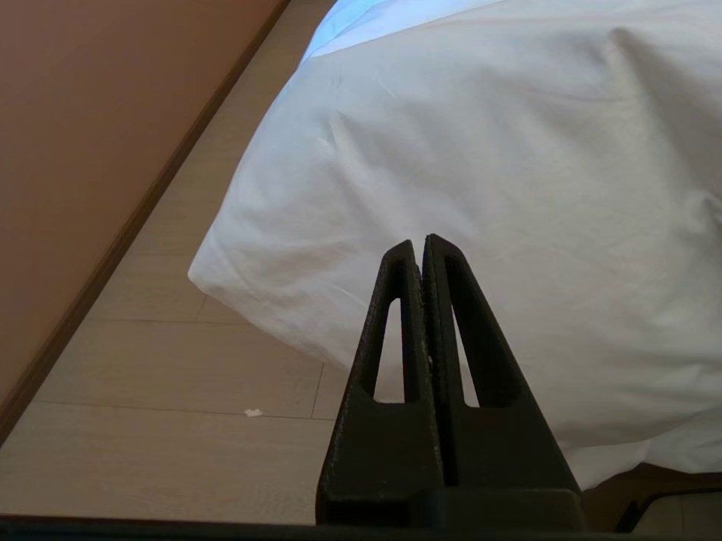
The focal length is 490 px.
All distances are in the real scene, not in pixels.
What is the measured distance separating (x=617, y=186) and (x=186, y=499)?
0.782 m

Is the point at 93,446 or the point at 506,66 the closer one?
the point at 506,66

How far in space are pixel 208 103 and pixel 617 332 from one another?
1.604m

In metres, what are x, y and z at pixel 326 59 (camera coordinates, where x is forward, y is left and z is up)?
(0.328, 0.022, 0.140)

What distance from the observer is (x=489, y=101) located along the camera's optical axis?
24.9 cm

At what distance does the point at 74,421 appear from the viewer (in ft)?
2.968

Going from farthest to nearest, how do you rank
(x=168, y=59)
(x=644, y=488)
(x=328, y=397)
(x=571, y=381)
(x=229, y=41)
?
(x=229, y=41) → (x=168, y=59) → (x=328, y=397) → (x=644, y=488) → (x=571, y=381)

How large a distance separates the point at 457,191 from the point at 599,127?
77 millimetres

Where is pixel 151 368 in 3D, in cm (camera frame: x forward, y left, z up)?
(95.6, 40.3, -18.9)

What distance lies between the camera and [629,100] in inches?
8.45

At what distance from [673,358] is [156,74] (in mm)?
1426

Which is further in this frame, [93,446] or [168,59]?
[168,59]

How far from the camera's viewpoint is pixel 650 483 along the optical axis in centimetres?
65.7

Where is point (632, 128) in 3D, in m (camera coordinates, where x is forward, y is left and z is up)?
(0.218, -0.123, 0.065)

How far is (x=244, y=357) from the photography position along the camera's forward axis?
938 millimetres

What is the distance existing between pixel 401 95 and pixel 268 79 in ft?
5.190

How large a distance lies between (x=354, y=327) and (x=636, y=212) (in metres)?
0.189

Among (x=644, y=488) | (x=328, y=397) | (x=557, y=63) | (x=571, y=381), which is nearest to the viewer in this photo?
(x=557, y=63)

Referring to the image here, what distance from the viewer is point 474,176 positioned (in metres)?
0.263

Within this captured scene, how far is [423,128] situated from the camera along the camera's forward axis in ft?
0.894

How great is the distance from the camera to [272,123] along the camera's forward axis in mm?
349

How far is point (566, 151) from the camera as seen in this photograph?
0.237 meters

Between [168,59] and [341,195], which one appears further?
[168,59]
